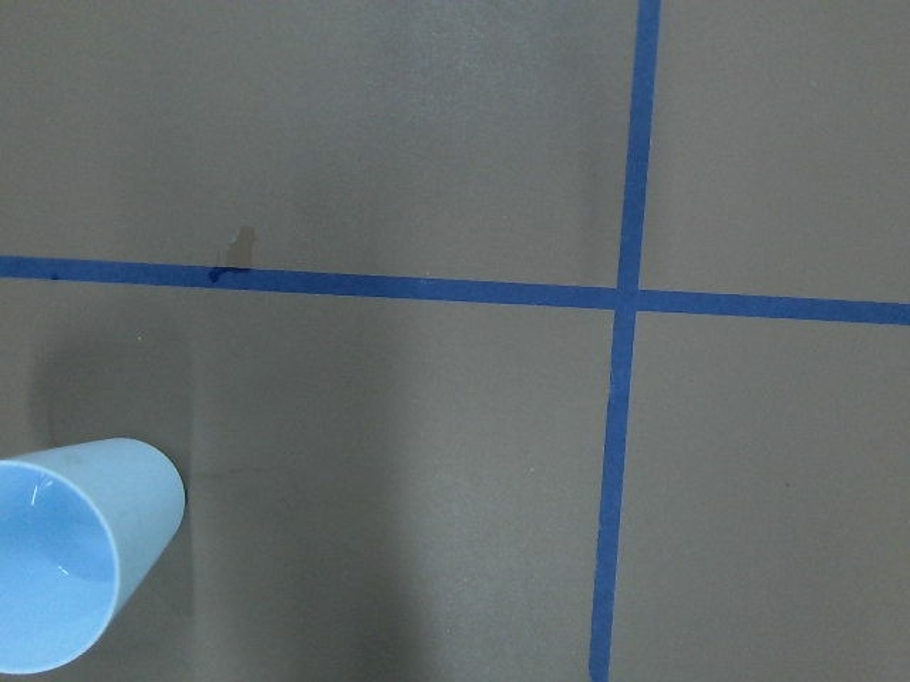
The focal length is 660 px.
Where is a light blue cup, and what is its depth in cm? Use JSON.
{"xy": [71, 560], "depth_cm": 29.5}
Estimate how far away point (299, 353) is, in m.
0.305
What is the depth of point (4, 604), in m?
0.258
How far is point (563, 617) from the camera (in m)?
0.315
